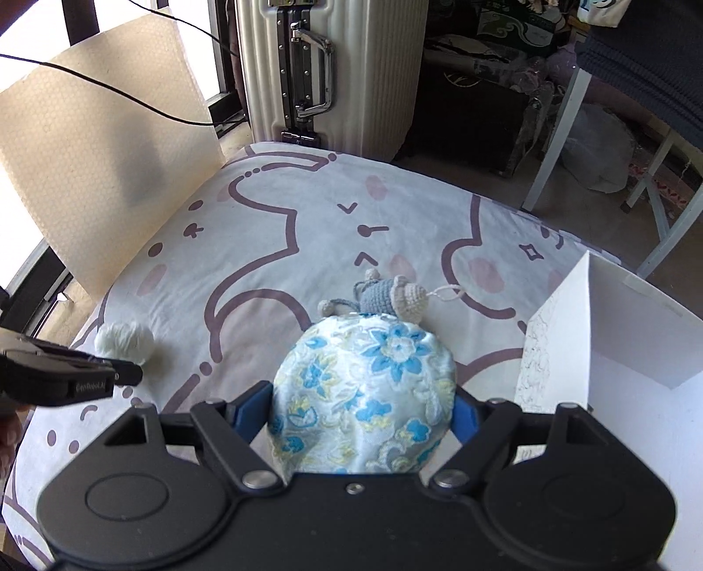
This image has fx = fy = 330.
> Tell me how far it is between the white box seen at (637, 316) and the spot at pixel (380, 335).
29.2 centimetres
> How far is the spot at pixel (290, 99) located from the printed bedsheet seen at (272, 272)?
30.8 centimetres
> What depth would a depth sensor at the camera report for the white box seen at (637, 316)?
23.5 centimetres
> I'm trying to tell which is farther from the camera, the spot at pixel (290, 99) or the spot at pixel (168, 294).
the spot at pixel (290, 99)
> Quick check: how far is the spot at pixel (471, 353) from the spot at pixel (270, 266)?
22.6 centimetres
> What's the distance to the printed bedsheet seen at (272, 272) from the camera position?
34.0 centimetres
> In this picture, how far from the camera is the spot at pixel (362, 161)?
43.4 centimetres
